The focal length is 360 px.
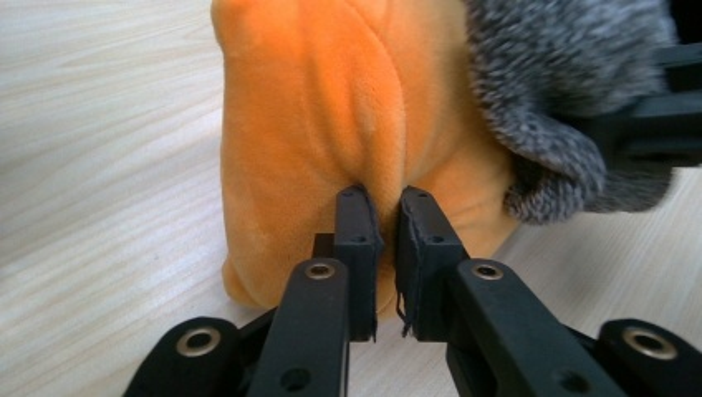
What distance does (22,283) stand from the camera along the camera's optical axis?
0.14 meters

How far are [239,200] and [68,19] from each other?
226mm

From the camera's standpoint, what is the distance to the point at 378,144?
0.298 feet

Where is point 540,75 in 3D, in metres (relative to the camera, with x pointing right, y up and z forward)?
(0.051, 0.033, 0.095)

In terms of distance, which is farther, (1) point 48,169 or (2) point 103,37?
(2) point 103,37

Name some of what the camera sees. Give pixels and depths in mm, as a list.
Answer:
- orange plush (331,100): 90 mm

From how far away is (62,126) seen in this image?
18.1 centimetres

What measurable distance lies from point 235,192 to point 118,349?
8.6 centimetres

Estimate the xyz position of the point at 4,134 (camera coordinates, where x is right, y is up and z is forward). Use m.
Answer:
(-0.167, 0.031, 0.172)

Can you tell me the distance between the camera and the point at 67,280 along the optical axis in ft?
0.47

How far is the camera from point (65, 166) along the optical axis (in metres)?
0.17

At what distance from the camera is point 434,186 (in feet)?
0.35

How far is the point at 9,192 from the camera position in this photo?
156 millimetres

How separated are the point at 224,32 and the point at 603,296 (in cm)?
22.2

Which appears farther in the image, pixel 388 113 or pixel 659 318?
pixel 659 318

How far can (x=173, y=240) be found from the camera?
0.16 meters

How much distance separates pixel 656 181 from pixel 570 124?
4.2 centimetres

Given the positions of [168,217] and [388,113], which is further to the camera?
[168,217]
